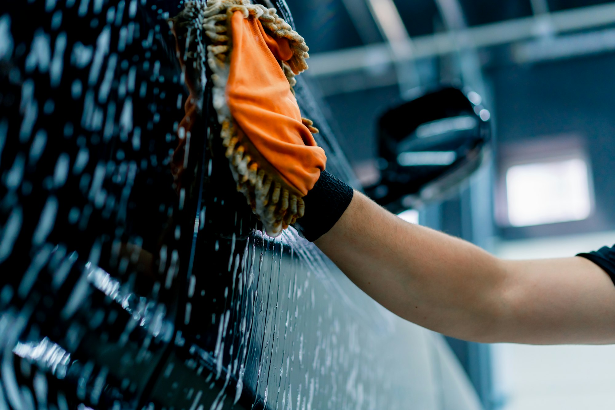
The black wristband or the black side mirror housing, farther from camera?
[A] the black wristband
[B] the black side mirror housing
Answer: [B] the black side mirror housing
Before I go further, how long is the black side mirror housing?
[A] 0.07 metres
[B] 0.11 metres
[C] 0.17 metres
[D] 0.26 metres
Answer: [D] 0.26 metres
